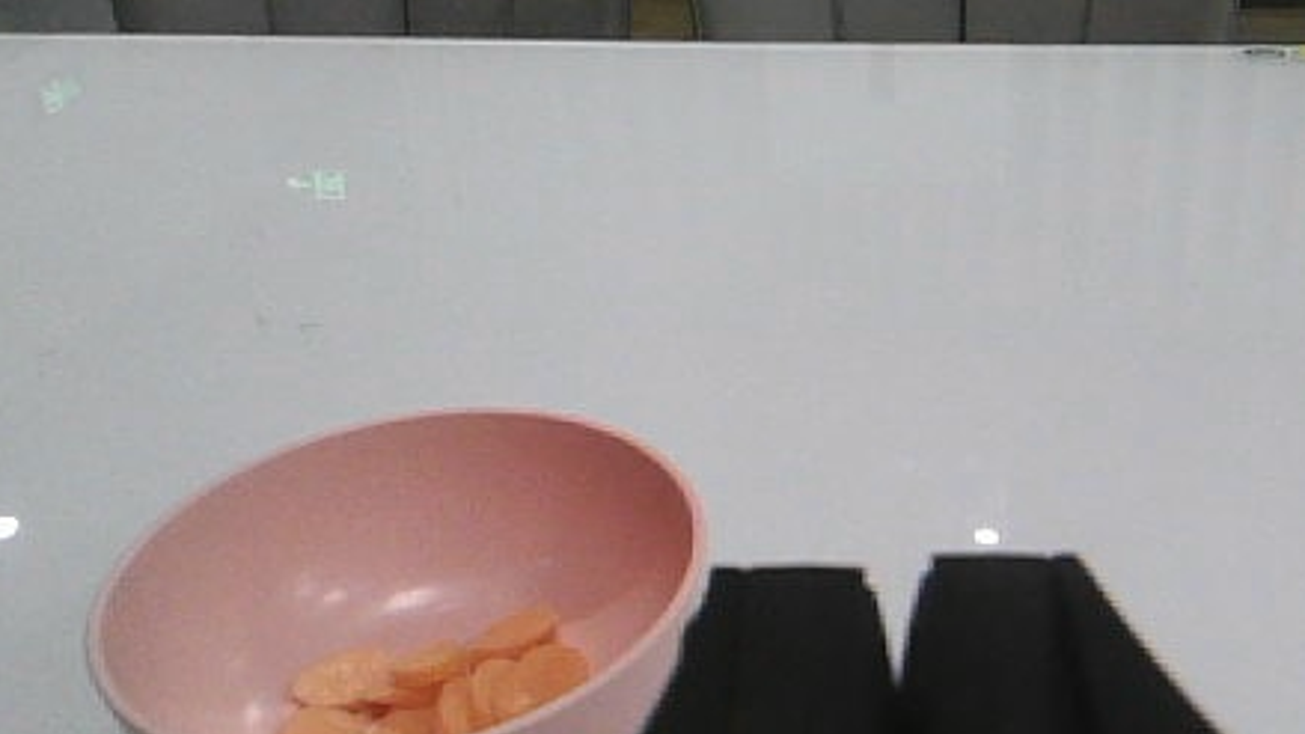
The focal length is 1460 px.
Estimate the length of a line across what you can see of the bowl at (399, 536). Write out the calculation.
Actual size ≈ 12.6 cm
Edge pixels: (130, 733), (702, 542)
Size in the image = √((702 - 130)² + (733 - 542)²) = 603 px
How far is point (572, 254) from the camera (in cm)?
63.3
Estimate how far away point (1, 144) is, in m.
0.757
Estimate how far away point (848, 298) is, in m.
0.594
